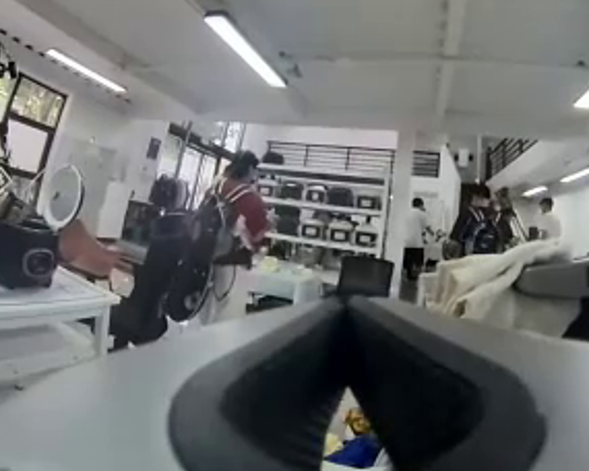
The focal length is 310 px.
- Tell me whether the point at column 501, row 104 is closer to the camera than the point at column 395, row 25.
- no
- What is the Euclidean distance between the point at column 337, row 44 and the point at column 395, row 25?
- It comes to 2 feet.
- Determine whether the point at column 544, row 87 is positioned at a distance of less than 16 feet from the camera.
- yes
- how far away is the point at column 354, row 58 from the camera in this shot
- The camera is 9 feet from the point at column 354, row 58.
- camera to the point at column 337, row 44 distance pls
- 8 feet.
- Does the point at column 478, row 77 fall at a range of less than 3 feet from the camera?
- no
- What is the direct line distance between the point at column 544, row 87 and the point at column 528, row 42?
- It's about 3 feet.
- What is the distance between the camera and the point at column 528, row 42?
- 6 feet or so.
